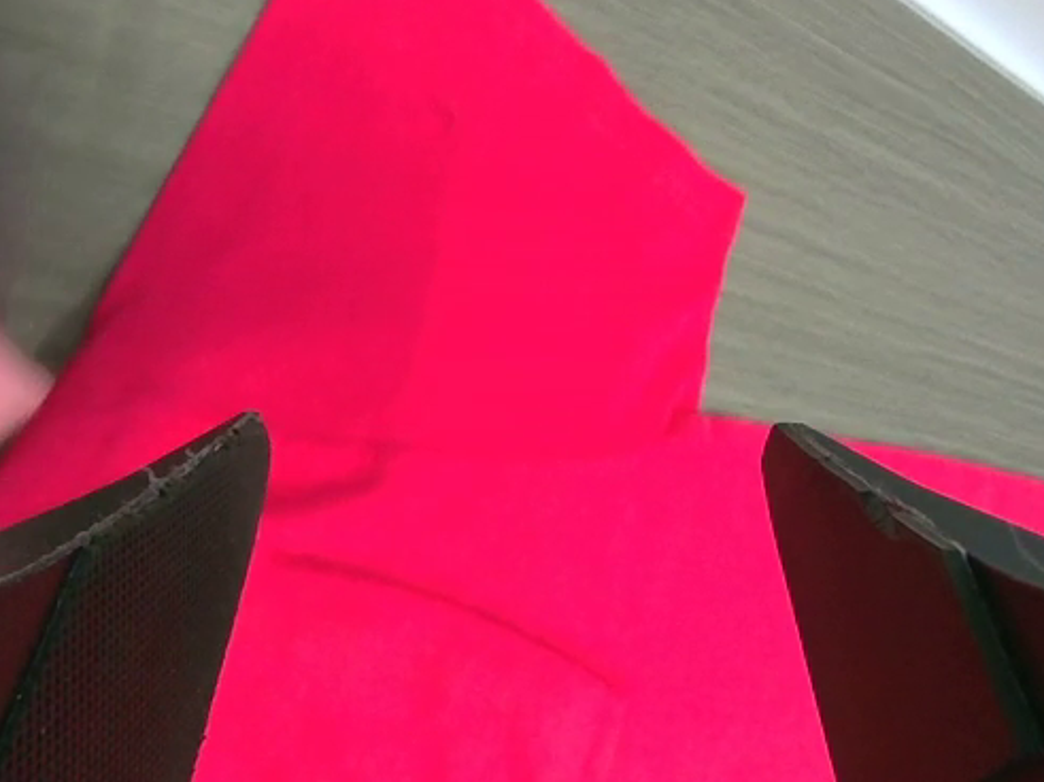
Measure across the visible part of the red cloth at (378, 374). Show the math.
True size: about 23.4 cm
Endpoints: (25, 430), (708, 322)
Apparent size = sqrt((708 - 25)^2 + (430 - 322)^2) = 691 px
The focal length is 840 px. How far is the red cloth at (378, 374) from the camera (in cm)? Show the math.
Depth = focal length * true size / apparent size = 840 * 23.4 / 691 = 28.4 cm
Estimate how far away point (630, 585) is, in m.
0.315
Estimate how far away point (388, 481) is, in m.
0.263
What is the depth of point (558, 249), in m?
0.297
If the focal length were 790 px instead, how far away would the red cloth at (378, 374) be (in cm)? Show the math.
Depth = focal length * true size / apparent size = 790 * 23.4 / 691 = 26.8 cm
